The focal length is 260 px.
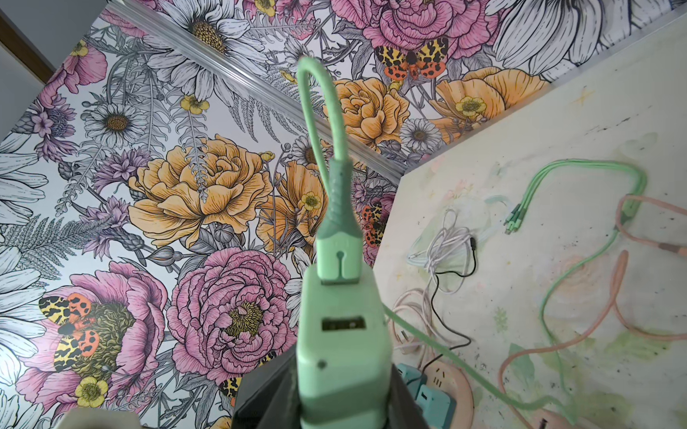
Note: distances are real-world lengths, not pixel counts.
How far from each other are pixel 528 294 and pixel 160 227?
80.0cm

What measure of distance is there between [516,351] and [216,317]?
2.189ft

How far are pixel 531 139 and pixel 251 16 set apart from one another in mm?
660

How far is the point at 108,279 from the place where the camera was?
614 mm

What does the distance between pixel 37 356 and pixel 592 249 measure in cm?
101.7

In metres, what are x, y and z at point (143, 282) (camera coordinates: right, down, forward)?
(-0.496, 0.158, 0.638)

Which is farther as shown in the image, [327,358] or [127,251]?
[127,251]

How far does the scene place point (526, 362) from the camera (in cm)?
32.1

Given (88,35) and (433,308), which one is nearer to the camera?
(433,308)

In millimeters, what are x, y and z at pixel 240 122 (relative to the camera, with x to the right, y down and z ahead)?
(-313, -257, 802)

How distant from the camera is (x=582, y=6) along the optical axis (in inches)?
16.03

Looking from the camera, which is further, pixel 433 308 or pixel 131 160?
pixel 131 160

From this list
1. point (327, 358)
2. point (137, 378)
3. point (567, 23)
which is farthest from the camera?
point (137, 378)

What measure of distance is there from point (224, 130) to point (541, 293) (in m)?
0.822

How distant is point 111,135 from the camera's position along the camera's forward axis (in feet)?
2.213

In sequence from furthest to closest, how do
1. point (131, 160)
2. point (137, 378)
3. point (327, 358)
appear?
point (131, 160) > point (137, 378) > point (327, 358)

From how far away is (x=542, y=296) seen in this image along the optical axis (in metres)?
0.340

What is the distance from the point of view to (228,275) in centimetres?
70.8

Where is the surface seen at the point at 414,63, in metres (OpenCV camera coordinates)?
(0.155, -0.308, 0.588)

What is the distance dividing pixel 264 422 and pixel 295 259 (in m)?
0.735

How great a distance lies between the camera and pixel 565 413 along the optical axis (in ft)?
0.876

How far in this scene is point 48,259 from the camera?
0.583 m

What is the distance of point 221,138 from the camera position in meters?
0.772
